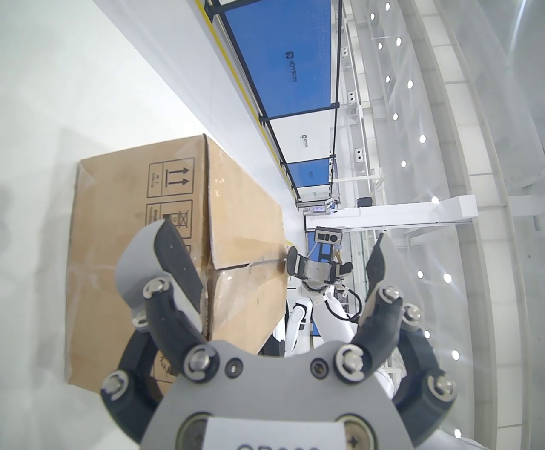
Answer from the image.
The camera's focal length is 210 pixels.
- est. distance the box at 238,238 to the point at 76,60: 0.27 metres.
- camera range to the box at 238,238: 0.20 metres.
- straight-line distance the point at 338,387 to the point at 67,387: 0.28 metres.
